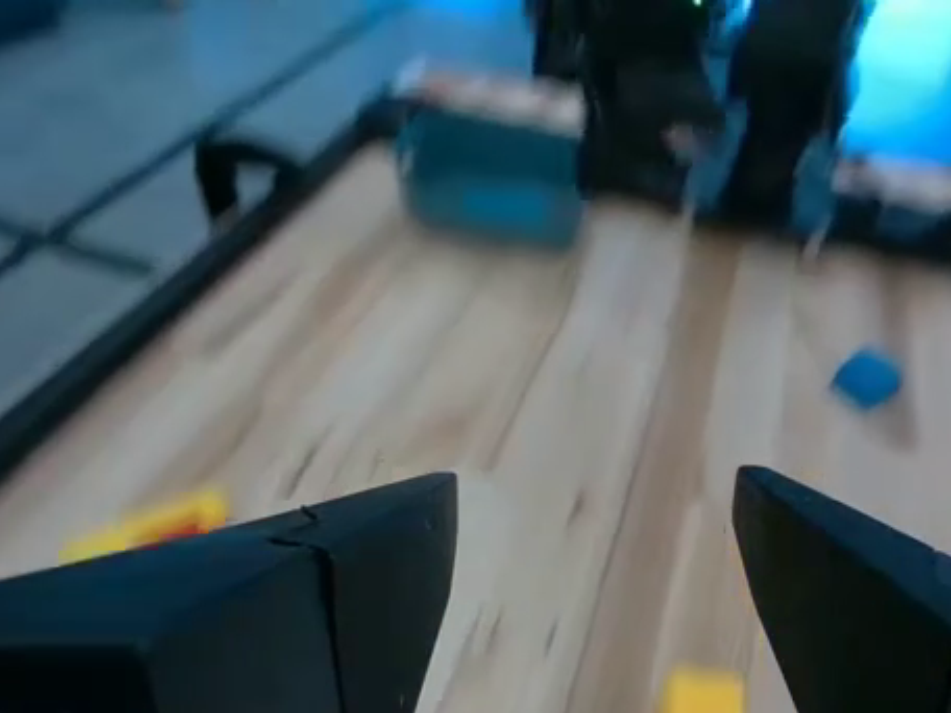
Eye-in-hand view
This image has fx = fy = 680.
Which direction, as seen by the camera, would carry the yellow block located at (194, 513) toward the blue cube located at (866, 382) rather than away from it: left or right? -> Right.
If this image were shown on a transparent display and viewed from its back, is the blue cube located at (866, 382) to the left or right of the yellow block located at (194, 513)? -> Left.
